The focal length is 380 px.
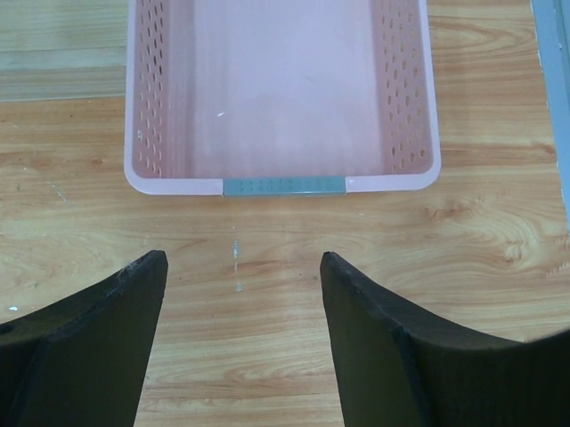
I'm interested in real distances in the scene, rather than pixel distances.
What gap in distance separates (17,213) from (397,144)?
0.325 metres

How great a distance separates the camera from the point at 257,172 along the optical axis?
13.05 inches

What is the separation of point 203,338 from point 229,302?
1.43 inches

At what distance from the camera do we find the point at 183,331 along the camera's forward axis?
1.020ft

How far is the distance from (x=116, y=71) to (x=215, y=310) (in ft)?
0.687

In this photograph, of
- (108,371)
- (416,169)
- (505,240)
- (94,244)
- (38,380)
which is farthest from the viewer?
(505,240)

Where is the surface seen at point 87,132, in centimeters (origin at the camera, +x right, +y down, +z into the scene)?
(-17.5, -7.2, 32.6)

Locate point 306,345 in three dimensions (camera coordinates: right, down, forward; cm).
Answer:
(1.7, 10.9, 31.8)

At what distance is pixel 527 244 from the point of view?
34.5 cm

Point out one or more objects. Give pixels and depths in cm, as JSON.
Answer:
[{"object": "pink basket", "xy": [281, 186], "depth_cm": 24.8}]

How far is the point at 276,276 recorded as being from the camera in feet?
1.060

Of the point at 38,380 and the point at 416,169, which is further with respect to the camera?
the point at 416,169

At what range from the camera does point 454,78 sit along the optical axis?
1.183 feet

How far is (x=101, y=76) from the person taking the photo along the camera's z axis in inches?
11.76

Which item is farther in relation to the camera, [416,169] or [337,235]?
[337,235]

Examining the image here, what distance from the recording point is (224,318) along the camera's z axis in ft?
1.034

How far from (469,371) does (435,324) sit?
0.112 ft

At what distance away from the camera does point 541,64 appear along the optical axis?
372 mm
